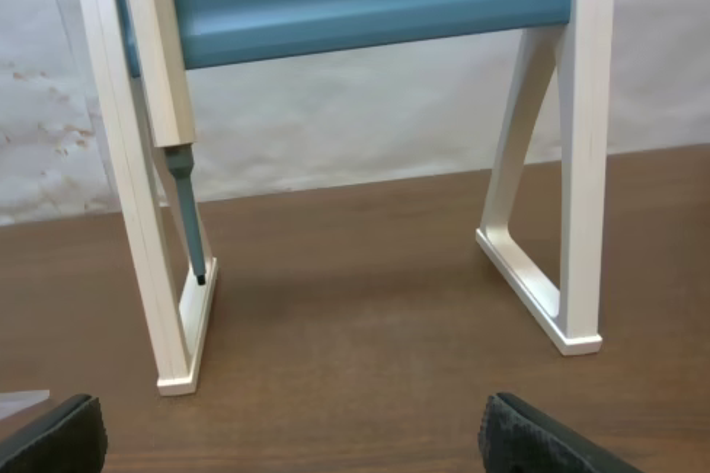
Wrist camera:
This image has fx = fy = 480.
the stand at <588, 163> depth value: 29 centimeters
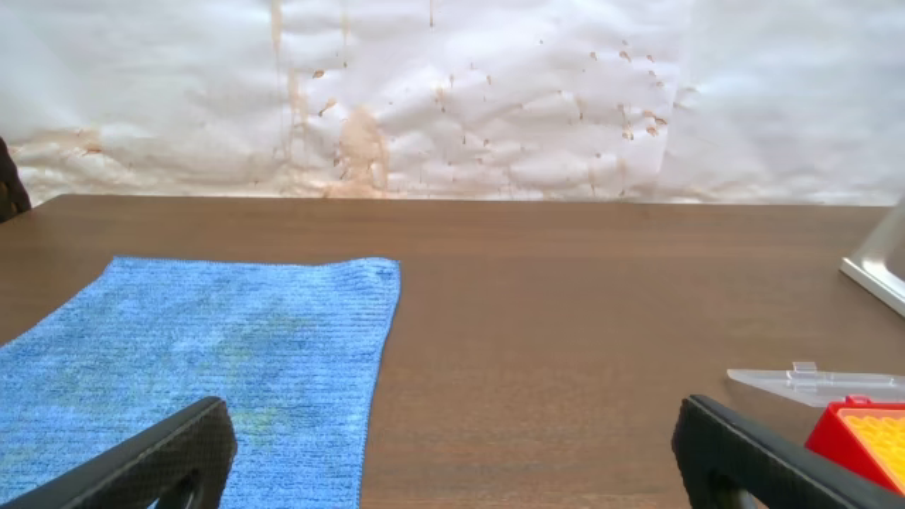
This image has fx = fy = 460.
the cloth at <198, 354> depth value: 36 centimeters
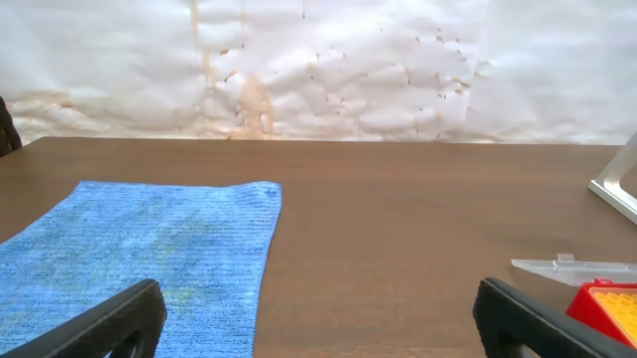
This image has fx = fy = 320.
the tip box at <608, 304> depth value: 24 centimeters
